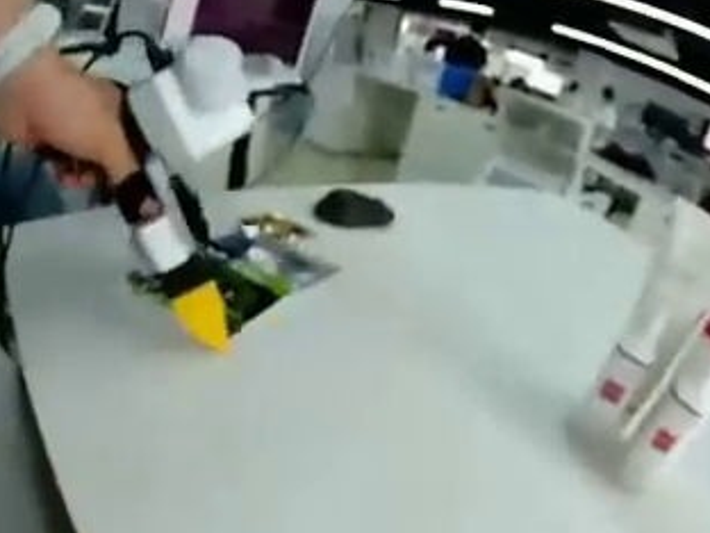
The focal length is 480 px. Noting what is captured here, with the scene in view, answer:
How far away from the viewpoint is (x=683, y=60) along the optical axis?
3299 millimetres

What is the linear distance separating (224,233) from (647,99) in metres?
4.419

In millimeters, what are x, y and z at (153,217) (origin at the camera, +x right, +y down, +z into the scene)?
(-127, -35, 289)

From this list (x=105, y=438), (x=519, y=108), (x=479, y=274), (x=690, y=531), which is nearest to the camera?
(x=105, y=438)

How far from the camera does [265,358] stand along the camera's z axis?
1.063 ft

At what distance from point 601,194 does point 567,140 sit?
0.486m

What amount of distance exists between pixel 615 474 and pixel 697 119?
4416 millimetres

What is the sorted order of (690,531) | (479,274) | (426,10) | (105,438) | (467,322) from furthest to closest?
(426,10)
(479,274)
(467,322)
(690,531)
(105,438)

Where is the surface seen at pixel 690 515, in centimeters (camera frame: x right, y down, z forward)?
(26.3, 17.6, 26.8)

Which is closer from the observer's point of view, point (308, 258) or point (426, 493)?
point (426, 493)

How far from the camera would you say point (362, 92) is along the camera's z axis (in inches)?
139.68

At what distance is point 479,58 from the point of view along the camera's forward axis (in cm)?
339.3

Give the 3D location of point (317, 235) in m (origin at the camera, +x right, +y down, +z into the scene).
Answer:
(-0.041, -0.034, 0.530)

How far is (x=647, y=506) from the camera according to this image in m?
0.269

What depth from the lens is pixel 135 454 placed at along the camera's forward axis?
8.87 inches

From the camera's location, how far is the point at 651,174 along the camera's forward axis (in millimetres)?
2915

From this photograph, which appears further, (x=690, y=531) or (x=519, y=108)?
(x=519, y=108)

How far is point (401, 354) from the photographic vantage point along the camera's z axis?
0.366 metres

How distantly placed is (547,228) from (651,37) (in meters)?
4.068

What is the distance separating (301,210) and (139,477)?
41.9cm

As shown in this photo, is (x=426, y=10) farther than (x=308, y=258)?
Yes

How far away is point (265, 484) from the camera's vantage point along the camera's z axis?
9.09 inches

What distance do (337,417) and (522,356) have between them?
7.90 inches
